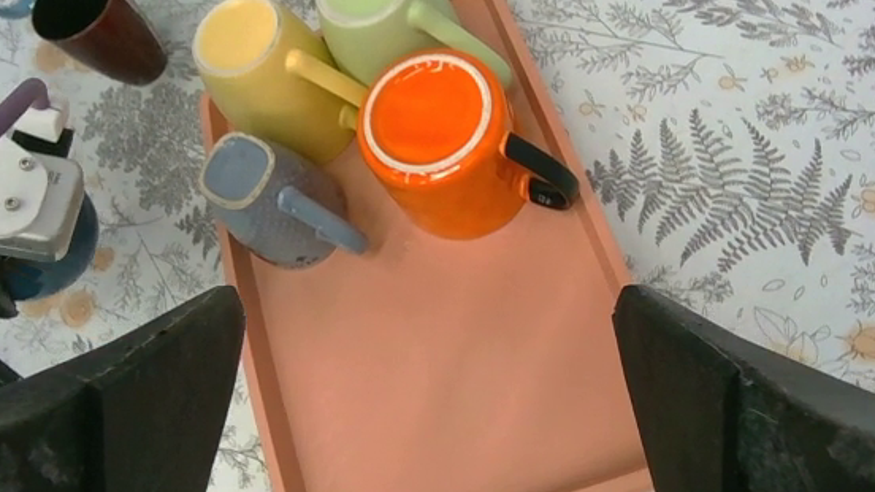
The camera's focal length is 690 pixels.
from the camera's view, the yellow mug at <287, 99> is, relative to the orange mug at <460, 170>, on the left.
For the yellow mug at <287, 99> to get to the black handle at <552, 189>, it must be dragged across the image to the right.
The horizontal direction the orange mug at <460, 170> must move in the image to reach the grey mug at <278, 200> is left.
The tray at <441, 400> is the target; the vertical direction the grey mug at <278, 200> needs to travel in the image is down.
Carrying the yellow mug at <287, 99> to the tray at <441, 400> means a horizontal move to the right in the frame.
The way the yellow mug at <287, 99> must go, vertically in the frame, to land at the grey mug at <278, 200> is down.
The way the yellow mug at <287, 99> must go, vertically in the frame, to land at the black handle is down.
The orange mug at <460, 170> is the target; the vertical direction the tray at <441, 400> needs to travel in the image is up.
